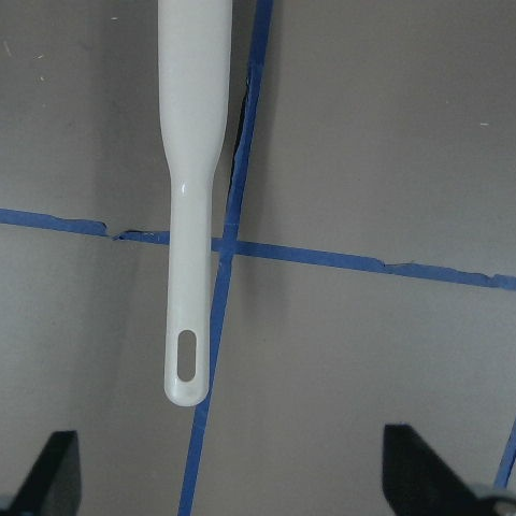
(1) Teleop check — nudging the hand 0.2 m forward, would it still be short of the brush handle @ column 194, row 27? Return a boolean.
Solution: False
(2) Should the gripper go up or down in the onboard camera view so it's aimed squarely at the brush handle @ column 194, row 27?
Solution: Up
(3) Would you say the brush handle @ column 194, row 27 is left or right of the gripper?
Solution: Left
